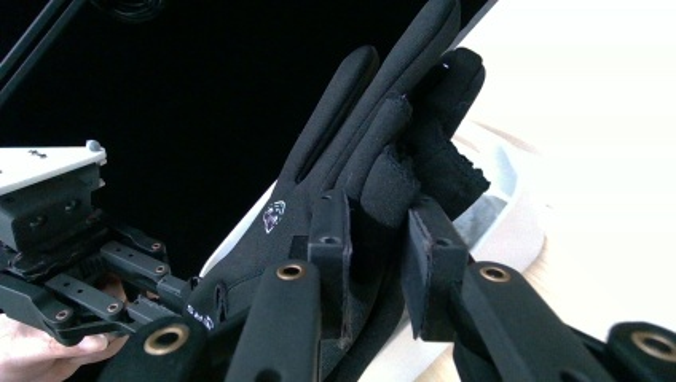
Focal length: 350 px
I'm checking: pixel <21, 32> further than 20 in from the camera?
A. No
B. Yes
B.
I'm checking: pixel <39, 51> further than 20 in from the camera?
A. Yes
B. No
A.
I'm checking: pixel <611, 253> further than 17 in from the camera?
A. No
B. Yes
A.
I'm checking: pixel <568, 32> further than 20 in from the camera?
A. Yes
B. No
B.
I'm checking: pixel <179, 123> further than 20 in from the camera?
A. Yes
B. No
A.
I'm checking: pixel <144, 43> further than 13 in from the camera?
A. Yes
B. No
A.
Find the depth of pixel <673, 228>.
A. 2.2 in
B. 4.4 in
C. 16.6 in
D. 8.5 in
D.
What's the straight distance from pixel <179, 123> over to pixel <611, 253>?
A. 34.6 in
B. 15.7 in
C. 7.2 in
A.
